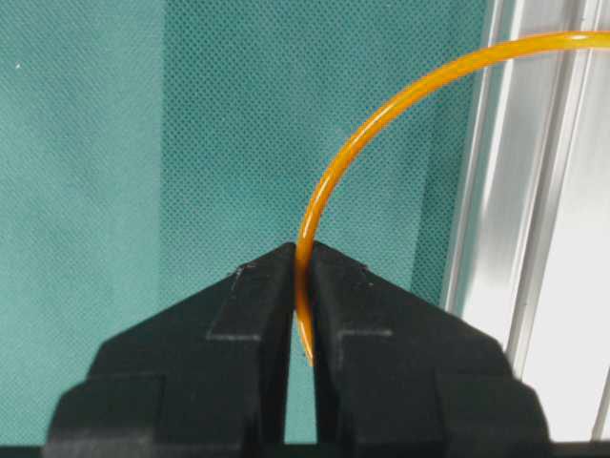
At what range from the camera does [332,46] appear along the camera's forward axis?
175 mm

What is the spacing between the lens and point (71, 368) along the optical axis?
0.212 meters

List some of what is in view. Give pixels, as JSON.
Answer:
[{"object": "rubber", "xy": [383, 110]}]

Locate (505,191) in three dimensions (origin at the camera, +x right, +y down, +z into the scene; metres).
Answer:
(0.053, -0.012, 0.161)

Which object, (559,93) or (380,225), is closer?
(559,93)

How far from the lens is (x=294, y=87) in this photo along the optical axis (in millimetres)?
179

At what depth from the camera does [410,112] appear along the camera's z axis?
17.9 cm

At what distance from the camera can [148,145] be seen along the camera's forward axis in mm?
187

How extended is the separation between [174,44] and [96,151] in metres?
0.041

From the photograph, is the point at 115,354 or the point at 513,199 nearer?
the point at 115,354

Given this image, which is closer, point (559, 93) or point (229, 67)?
point (559, 93)

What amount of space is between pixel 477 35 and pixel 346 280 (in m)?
0.095

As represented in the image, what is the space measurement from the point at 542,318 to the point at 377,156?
0.065 metres

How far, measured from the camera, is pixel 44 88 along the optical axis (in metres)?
0.183

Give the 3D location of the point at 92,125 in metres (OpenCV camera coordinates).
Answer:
(-0.062, -0.034, 0.186)

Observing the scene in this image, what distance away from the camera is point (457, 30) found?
171 millimetres

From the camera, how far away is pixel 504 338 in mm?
175

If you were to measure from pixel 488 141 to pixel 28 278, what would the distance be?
0.149 meters
